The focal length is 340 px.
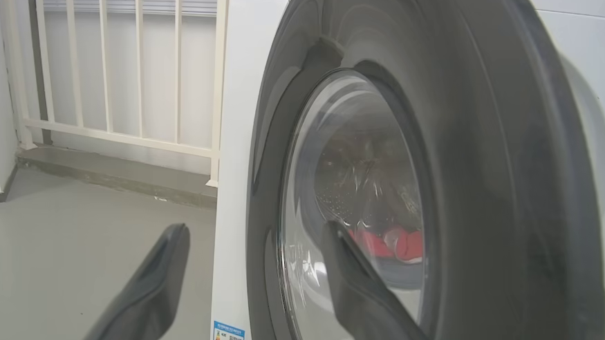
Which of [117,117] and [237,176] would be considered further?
[117,117]

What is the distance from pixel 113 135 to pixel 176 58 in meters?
0.457

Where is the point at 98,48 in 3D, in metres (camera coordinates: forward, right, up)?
(1.362, -0.866, 0.524)

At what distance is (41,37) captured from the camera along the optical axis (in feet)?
4.463

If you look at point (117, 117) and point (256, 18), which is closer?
point (256, 18)

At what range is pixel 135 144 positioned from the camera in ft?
5.102

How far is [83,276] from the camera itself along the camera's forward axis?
0.917m

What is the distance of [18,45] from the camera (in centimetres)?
137.1

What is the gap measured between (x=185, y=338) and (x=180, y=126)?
909 mm

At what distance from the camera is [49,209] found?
131.8cm

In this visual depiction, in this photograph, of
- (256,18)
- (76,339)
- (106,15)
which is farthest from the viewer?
(106,15)

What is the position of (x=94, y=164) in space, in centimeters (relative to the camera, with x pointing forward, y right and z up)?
(150.9, -100.5, 3.4)

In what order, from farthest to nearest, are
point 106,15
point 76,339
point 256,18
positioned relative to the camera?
point 106,15 > point 76,339 > point 256,18

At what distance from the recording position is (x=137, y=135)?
1453mm

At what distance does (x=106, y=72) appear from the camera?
4.442 ft

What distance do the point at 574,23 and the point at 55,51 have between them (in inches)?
68.89

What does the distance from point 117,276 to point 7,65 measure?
1208 millimetres

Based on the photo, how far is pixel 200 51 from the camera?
1.317 metres

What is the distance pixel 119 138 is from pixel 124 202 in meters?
0.291

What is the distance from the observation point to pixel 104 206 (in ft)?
4.508

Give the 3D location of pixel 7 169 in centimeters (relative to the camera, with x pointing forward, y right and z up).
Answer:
(139.3, -138.9, 1.3)

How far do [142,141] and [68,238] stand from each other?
1.642 ft

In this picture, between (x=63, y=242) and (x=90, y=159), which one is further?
(x=90, y=159)
